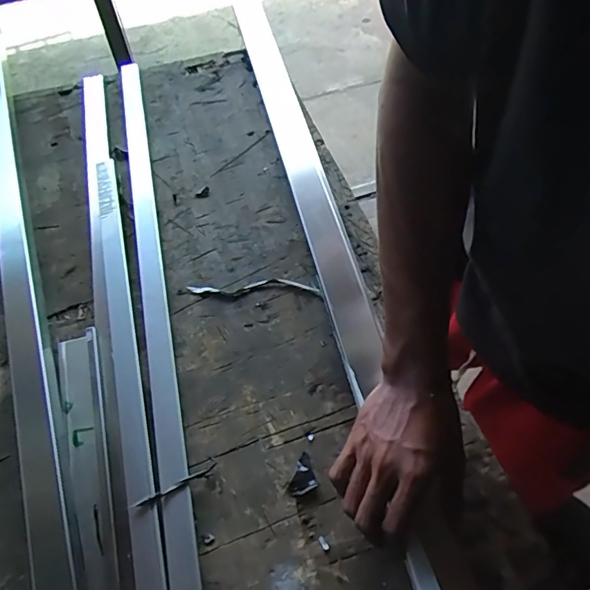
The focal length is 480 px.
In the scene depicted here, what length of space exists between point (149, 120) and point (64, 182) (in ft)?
0.51

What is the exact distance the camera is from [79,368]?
0.51 meters

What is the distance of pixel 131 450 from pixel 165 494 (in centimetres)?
5.8

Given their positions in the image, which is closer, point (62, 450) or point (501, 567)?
point (501, 567)

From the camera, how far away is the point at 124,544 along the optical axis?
416 mm

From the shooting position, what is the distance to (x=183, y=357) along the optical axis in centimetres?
52.3

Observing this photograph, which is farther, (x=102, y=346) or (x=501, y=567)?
(x=102, y=346)

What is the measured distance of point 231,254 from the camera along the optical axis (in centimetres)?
59.5

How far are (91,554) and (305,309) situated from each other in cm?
31.3

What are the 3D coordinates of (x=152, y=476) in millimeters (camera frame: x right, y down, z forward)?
(-135, 172, 453)

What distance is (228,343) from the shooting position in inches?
20.83

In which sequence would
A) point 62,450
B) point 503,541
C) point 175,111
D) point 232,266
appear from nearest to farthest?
point 503,541
point 62,450
point 232,266
point 175,111

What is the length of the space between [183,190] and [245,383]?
0.971ft

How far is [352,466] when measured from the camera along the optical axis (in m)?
0.41

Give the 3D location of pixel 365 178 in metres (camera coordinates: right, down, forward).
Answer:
(0.253, -0.416, 1.707)

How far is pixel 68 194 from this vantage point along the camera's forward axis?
0.67 meters

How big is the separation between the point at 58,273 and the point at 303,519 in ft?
1.35

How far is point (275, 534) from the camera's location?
0.43m

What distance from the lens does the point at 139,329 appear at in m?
0.55

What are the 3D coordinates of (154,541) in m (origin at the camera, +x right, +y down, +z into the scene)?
(-0.123, 0.217, 0.420)

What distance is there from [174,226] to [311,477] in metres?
0.35

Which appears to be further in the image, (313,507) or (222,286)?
(222,286)

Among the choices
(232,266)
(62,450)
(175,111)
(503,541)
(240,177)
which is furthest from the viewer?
(175,111)
